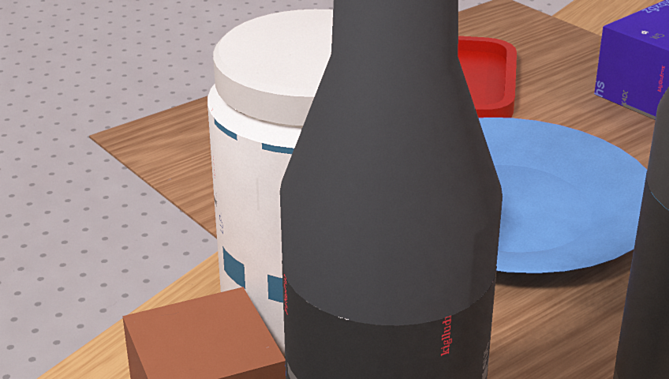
<question>nearer the camera? pixel <614, 205> or pixel <24, 178>
[1] pixel <614, 205>
[2] pixel <24, 178></question>
<answer>[1] pixel <614, 205></answer>
<question>Depth estimate for pixel <104, 147>, please.
[1] 32 cm
[2] 60 cm
[3] 17 cm
[4] 9 cm</question>
<answer>[2] 60 cm</answer>
<question>What distance separates pixel <420, 192> from the camera?
[1] 111 cm
[2] 28 cm
[3] 55 cm</question>
<answer>[2] 28 cm</answer>
<question>Is pixel <647, 317> more in the foreground than pixel <573, 144>?
[1] No
[2] Yes</question>
<answer>[2] Yes</answer>
<question>How far into the scene is pixel <65, 220>, counting from the camera?
[1] 83 cm
[2] 376 cm
[3] 177 cm
[4] 801 cm</question>
<answer>[3] 177 cm</answer>
<question>What distance separates pixel <420, 192> from pixel <24, 178>?
[1] 169 cm
[2] 352 cm</question>
<answer>[1] 169 cm</answer>
